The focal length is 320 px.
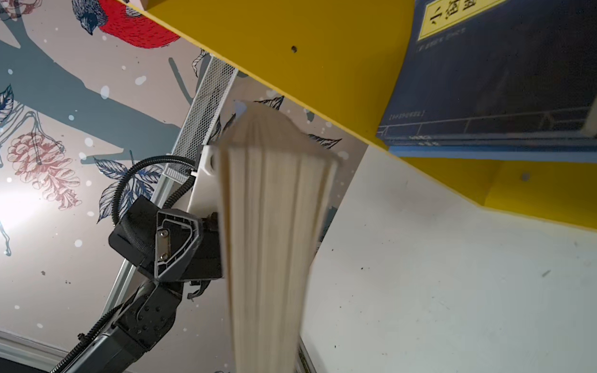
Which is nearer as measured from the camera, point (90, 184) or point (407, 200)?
point (407, 200)

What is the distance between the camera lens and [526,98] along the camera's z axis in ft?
0.63

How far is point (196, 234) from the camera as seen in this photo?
0.865 ft

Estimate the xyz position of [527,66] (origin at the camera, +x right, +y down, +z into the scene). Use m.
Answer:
(0.126, -0.062, 0.200)

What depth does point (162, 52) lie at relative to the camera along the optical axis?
65.5 cm

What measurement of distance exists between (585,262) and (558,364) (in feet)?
0.26

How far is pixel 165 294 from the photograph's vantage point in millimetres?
372

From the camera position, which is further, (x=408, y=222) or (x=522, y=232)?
(x=408, y=222)

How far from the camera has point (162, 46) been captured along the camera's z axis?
0.65m

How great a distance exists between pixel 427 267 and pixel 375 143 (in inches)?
7.24

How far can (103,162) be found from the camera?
25.62 inches

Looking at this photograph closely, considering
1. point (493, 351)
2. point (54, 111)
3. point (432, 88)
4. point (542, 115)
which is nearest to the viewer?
point (542, 115)

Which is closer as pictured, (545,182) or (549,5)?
(549,5)

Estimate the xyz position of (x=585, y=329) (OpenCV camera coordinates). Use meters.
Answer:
(0.215, 0.103, 0.268)

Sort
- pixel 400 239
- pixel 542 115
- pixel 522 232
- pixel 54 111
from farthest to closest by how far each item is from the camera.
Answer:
pixel 54 111 > pixel 400 239 > pixel 522 232 > pixel 542 115

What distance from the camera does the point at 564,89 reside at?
176mm

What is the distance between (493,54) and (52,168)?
0.76 m

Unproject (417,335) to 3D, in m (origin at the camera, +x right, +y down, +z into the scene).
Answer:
(0.138, 0.167, 0.394)

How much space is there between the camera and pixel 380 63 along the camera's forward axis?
33.0 centimetres

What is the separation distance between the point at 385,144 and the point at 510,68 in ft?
0.45

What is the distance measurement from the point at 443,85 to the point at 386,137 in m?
0.07

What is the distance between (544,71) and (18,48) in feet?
2.66

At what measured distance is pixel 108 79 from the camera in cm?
63.4
